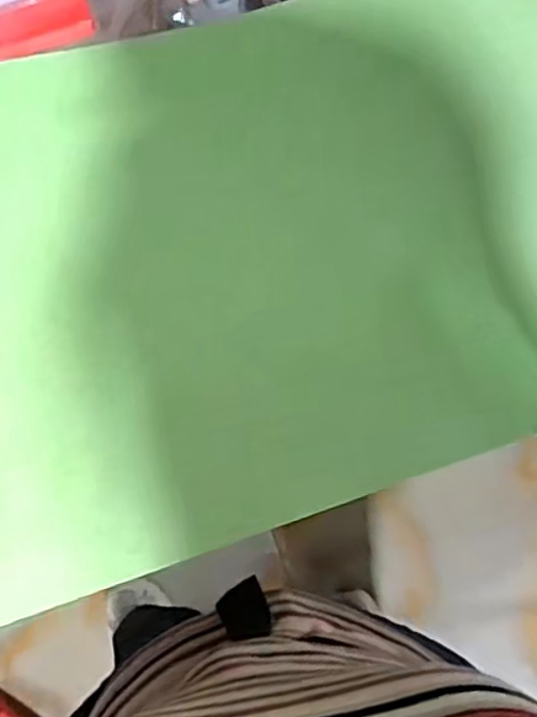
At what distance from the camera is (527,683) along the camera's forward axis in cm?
134.1

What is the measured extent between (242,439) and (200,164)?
0.16 m

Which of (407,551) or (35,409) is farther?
(407,551)

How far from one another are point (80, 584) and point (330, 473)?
5.02 inches

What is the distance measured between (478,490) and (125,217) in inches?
47.27

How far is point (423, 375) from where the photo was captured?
1.267 feet

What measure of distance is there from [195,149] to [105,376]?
0.14m

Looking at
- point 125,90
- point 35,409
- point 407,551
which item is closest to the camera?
point 35,409

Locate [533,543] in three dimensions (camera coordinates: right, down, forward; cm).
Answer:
(51.4, 34.4, 136.8)

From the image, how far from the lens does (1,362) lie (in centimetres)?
36.0

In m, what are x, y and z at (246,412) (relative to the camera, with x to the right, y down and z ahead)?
(-0.010, 0.025, 0.374)

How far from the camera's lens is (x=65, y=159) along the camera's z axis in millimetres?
389

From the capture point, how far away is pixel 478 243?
1.316 ft

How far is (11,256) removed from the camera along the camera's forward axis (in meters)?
0.37

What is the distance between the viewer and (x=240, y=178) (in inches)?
15.51

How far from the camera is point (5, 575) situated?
0.34 meters

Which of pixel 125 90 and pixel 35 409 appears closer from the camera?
pixel 35 409

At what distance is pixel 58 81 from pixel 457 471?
4.046 feet

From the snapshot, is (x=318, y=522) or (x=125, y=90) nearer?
(x=125, y=90)

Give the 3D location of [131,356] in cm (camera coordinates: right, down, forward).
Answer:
(-7.0, -0.4, 37.4)

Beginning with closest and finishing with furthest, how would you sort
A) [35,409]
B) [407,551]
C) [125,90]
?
[35,409] → [125,90] → [407,551]

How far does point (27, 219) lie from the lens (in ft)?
1.24

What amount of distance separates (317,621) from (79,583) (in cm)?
19.3
